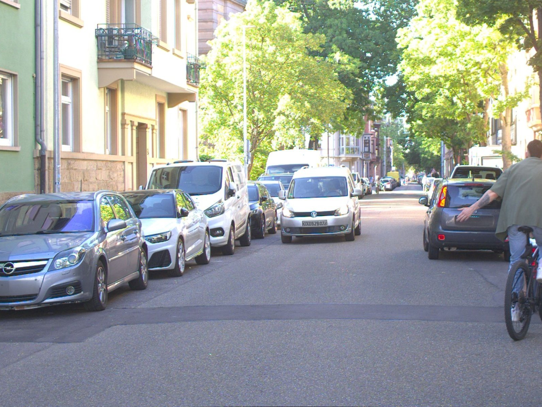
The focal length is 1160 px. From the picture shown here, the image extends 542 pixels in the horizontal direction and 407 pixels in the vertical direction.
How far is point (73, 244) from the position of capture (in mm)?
13542

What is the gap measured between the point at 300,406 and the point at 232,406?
0.46m

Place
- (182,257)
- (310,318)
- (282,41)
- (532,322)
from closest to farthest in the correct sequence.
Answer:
(532,322) → (310,318) → (182,257) → (282,41)

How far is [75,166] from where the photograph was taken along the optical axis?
27.7 m

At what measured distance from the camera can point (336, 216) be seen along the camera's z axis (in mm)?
27320

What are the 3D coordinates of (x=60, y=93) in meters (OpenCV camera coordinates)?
(-4.82, -2.49, 26.64)

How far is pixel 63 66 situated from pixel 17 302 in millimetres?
14439

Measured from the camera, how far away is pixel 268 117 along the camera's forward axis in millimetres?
62565

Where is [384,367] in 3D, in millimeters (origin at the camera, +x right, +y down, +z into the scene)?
(918, 1313, 9372)

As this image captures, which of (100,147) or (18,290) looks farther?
(100,147)

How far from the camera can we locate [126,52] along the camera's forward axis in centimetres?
3255

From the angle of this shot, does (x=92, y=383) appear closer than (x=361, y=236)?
Yes

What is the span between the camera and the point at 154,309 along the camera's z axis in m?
13.7

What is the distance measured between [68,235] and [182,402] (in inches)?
248

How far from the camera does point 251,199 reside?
25.6 m

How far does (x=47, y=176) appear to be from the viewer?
2558cm

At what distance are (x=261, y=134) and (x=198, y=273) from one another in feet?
149

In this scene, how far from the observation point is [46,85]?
2557cm

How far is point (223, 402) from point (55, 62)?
19260mm

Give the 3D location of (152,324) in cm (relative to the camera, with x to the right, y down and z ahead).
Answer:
(-127, 128, 1240)

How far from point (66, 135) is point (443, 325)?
52.7ft

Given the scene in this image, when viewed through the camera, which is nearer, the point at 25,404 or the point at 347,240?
the point at 25,404

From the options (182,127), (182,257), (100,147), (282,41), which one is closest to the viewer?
(182,257)
